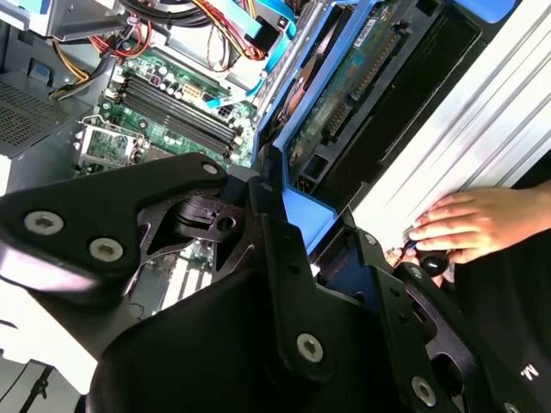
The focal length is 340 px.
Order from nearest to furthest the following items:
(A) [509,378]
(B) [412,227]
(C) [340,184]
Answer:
(A) [509,378]
(C) [340,184]
(B) [412,227]

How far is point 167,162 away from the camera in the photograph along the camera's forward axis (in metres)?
0.102

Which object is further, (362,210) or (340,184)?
(362,210)

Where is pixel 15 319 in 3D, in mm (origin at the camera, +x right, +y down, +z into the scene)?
(-51, 23, 67)

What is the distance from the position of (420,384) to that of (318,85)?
11.5 centimetres

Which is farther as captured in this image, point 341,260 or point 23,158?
point 23,158

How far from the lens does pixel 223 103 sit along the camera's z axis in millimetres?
337

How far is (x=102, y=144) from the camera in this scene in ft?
1.335

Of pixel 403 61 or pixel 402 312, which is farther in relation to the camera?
pixel 403 61

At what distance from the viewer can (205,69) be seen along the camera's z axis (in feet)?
1.226

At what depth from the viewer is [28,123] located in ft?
1.024

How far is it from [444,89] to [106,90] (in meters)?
0.351

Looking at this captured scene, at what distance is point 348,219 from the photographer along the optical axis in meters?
0.142

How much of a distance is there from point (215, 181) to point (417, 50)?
7.9 cm

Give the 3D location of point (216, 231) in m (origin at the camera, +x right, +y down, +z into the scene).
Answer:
(-0.019, 0.009, 0.111)

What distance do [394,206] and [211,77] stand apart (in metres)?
0.302

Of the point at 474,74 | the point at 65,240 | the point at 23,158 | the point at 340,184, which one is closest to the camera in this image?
the point at 65,240

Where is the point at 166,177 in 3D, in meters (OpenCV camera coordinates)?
(-0.030, -0.008, 0.095)

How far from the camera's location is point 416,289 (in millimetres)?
116

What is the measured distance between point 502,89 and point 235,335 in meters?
0.465

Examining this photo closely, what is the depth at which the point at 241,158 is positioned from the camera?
1.377 ft

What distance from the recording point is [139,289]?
0.414 meters

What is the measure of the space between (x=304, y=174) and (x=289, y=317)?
3.06 inches
